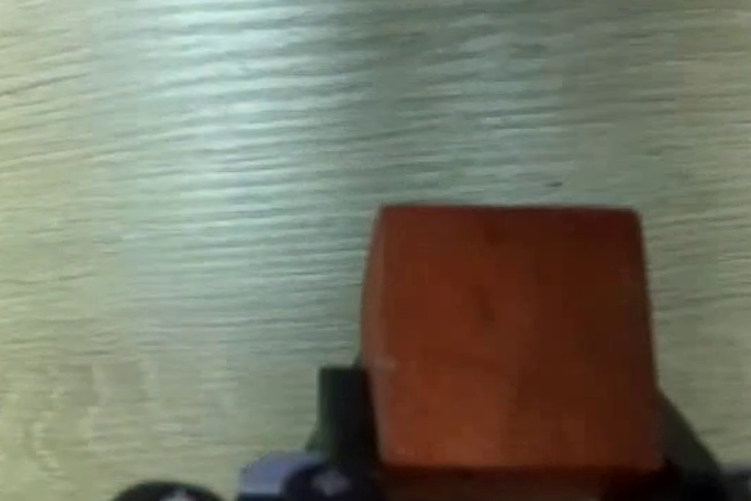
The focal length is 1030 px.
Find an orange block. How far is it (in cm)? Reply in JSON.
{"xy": [504, 322], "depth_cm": 14.7}
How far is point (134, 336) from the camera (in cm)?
31.2
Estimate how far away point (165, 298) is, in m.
0.313
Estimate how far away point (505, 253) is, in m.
0.151
